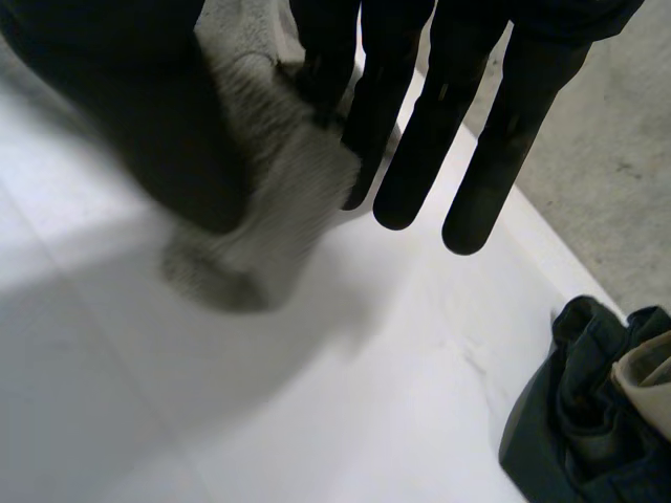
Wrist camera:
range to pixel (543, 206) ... 0.557 meters
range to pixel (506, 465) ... 0.195 meters
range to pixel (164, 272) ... 0.144 meters
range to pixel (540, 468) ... 0.195 meters
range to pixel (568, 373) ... 0.243 meters
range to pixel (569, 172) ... 0.527 meters
